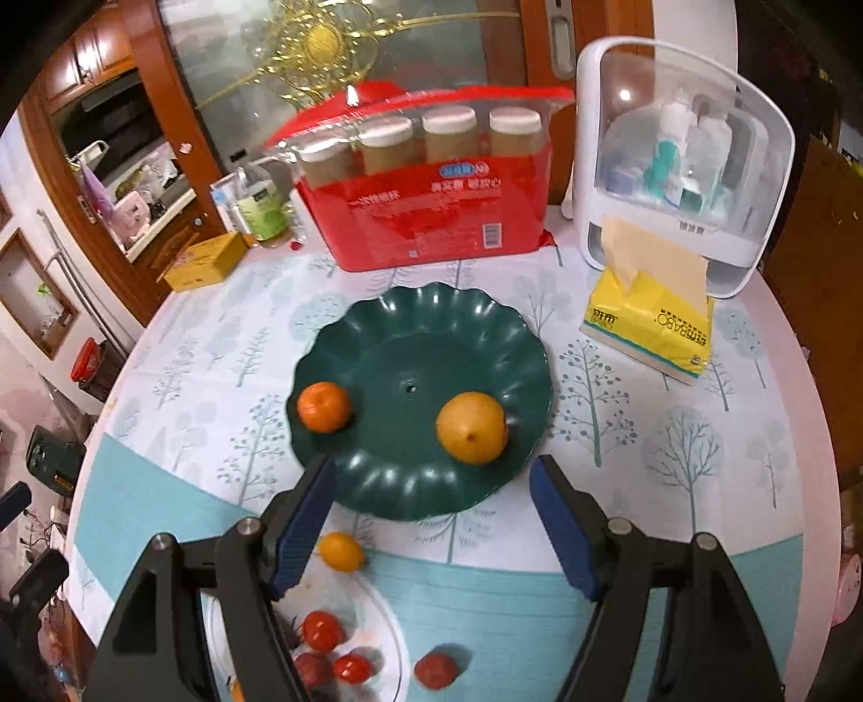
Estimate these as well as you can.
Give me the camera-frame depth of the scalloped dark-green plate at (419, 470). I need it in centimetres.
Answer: Maybe 25.8 centimetres.
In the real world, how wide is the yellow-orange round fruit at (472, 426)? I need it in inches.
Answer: My estimate is 2.1 inches.
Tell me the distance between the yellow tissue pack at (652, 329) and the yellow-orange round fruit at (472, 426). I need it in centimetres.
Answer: Close to 18.9 centimetres.
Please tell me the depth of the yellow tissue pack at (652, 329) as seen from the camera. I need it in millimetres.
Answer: It's roughly 249 millimetres from the lens.
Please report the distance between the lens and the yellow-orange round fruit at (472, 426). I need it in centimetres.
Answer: The depth is 22.5 centimetres.
